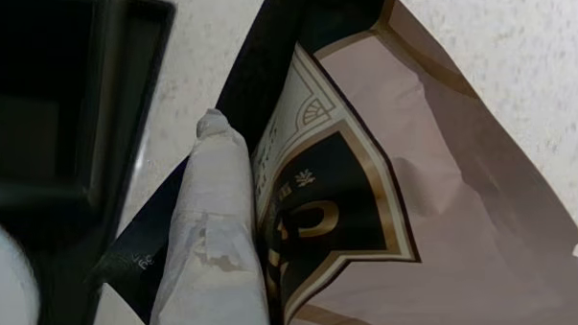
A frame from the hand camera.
| measured depth of point (558, 97) | 14.7 inches |
| point (119, 95)-to-point (508, 92) depth gap | 2.2 inches |
| point (151, 173) camera distance | 12.4 inches |
| nearest to cam (point (104, 315)|point (557, 161)) | point (104, 315) |
| range to point (85, 113) | 9.9 inches |
